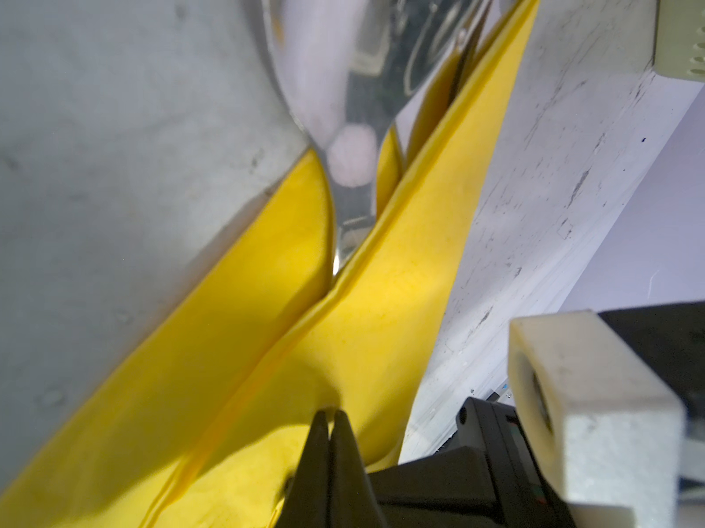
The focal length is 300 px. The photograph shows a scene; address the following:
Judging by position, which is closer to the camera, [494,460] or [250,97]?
[250,97]

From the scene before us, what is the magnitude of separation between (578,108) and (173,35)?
179 mm

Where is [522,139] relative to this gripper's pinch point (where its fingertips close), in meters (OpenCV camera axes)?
(0.076, -0.097, 0.030)

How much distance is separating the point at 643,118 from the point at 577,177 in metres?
0.110

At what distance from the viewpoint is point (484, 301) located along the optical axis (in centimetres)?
20.2

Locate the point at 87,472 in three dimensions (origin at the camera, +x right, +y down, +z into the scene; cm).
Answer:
(-5.4, 4.0, 5.7)

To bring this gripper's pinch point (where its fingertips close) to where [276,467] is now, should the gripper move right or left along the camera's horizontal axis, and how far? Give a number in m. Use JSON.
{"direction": "left", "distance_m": 0.018}

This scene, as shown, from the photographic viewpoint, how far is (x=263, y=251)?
0.203 feet

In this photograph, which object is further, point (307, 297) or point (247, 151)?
point (307, 297)

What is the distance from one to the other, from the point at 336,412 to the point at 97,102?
3.52 inches

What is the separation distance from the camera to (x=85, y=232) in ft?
0.134

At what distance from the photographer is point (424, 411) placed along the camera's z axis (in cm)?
23.9

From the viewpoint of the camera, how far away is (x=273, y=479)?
10.4 centimetres

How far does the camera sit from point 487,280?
7.32 inches

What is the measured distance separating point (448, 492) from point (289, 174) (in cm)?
11.9

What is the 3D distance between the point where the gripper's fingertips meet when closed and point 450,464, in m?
0.057

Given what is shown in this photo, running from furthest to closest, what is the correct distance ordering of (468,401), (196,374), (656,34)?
(656,34)
(468,401)
(196,374)

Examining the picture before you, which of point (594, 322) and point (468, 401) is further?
point (468, 401)

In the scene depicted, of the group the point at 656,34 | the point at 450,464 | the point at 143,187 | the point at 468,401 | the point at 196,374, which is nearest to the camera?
the point at 143,187

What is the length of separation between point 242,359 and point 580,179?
24.8 centimetres

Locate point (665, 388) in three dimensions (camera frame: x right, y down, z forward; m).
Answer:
(0.057, 0.021, 0.059)

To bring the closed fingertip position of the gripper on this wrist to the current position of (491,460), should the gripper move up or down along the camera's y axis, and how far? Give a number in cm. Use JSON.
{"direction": "down", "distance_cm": 2.2}

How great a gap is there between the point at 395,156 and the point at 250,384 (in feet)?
0.208

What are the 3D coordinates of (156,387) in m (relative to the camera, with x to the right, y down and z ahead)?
(-0.041, 0.024, 0.059)

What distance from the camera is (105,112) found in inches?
1.44

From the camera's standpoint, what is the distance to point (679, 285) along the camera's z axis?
48.9 centimetres

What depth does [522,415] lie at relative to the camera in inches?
3.57
